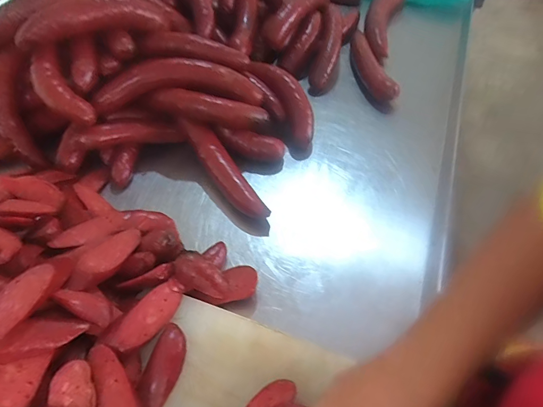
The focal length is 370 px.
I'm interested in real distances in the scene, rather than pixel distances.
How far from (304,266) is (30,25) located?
0.49 meters

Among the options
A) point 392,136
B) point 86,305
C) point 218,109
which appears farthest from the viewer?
point 392,136

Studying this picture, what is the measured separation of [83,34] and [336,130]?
1.298 ft

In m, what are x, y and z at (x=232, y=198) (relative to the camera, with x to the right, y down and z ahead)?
(-0.052, -0.006, 0.497)

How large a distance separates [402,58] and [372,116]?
0.42 metres

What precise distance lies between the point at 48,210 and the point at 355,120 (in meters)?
0.47

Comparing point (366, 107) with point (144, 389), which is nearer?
point (144, 389)

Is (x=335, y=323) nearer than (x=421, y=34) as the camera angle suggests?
Yes

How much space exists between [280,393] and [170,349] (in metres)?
0.12

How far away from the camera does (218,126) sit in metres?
0.54

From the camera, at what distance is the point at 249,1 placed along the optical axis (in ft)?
2.25

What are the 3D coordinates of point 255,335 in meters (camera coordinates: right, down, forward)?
(-0.016, 0.132, 0.370)

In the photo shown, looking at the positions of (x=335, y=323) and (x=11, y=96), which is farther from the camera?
(x=11, y=96)

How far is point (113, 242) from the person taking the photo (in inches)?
16.32

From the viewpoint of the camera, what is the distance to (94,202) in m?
0.48

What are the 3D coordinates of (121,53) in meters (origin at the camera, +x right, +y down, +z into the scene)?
(-0.215, -0.216, 0.534)

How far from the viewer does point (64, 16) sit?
50.2cm

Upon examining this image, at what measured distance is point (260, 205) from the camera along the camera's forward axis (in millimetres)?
482

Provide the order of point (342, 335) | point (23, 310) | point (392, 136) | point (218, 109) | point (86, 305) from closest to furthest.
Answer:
point (23, 310), point (86, 305), point (342, 335), point (218, 109), point (392, 136)

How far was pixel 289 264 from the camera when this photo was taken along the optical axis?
0.45 meters

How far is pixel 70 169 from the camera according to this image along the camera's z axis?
548 millimetres

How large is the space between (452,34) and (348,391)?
98.4 centimetres

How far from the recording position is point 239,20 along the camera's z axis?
2.197 feet
